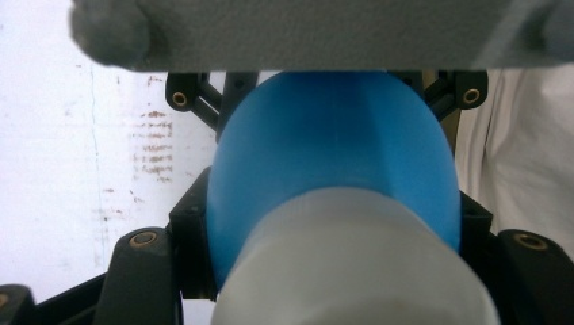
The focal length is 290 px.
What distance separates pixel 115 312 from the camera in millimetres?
57

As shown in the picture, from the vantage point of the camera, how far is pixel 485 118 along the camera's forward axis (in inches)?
13.88

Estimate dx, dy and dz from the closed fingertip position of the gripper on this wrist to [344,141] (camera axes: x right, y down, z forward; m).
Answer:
(0.004, -0.012, -0.046)

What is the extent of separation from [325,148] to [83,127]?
0.312m

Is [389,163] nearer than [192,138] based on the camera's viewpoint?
Yes

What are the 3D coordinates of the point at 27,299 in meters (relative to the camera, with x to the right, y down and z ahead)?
(-0.058, 0.031, 0.065)

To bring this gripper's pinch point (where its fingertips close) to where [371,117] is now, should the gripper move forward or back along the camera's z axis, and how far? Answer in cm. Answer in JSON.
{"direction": "back", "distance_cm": 4.4}

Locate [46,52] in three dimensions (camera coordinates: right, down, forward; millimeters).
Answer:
(-231, -106, 279)

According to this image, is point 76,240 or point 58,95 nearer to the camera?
point 58,95

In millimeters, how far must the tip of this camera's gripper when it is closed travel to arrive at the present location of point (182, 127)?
219

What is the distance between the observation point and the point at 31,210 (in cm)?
30.7

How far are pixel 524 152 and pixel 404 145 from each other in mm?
322

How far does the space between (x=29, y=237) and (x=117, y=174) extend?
0.122 m

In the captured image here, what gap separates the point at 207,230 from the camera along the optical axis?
8.6 centimetres

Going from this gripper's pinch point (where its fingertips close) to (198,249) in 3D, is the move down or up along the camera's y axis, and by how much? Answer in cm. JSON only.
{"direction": "down", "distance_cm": 1.8}

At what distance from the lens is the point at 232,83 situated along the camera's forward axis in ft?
0.322

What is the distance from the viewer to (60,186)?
0.303 m

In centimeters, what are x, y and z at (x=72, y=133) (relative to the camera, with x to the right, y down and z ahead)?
(-21.6, -3.0, 29.4)

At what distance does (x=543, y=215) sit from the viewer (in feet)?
1.023

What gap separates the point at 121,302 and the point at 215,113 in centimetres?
7.5

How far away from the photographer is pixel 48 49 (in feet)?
0.915

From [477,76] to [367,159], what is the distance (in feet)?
0.185

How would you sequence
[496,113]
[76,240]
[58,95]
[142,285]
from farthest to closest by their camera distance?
[496,113] > [76,240] > [58,95] > [142,285]

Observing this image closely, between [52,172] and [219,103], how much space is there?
0.289 metres

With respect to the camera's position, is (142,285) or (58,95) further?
(58,95)

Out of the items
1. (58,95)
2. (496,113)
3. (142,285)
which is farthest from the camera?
(496,113)

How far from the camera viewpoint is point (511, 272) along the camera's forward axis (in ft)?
0.220
